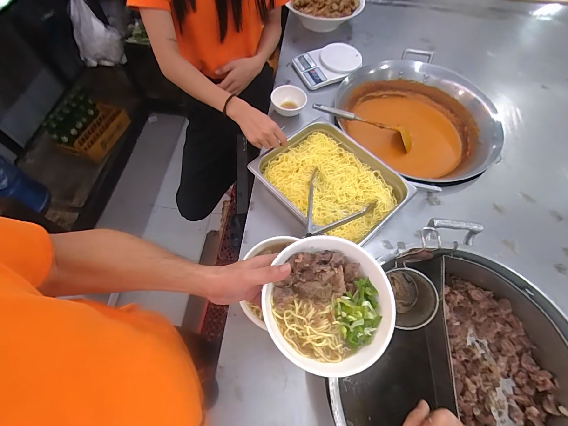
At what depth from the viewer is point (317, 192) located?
67.7 cm

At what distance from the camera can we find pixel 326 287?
0.40 meters

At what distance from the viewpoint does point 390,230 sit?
65.7 cm

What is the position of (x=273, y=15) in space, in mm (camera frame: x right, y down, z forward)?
(-30, -591, 804)

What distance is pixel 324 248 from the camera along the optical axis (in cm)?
41.0

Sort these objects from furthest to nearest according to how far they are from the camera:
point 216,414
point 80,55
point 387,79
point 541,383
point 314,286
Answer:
point 80,55
point 387,79
point 541,383
point 216,414
point 314,286

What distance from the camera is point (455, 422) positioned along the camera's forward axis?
337 mm

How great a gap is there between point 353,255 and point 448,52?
128.1cm

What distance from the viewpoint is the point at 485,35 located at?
117.4 centimetres

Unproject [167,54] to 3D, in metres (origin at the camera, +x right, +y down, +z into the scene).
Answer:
(-0.269, -0.367, 0.623)

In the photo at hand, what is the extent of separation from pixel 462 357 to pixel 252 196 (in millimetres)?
584

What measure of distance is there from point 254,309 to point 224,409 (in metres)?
0.18

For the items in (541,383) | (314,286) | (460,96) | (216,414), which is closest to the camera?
(314,286)

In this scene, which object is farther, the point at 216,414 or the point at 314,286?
the point at 216,414

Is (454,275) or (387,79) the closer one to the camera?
(454,275)

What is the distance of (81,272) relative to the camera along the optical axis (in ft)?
1.14

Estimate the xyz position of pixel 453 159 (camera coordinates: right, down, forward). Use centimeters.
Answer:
(54.5, -17.1, 86.5)

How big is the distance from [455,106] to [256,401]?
103.2cm

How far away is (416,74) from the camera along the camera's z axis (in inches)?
37.14

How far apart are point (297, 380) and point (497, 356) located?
44.4 centimetres

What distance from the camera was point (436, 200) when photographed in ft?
2.28

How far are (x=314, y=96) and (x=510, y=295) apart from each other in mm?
748

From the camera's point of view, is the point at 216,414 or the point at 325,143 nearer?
the point at 216,414
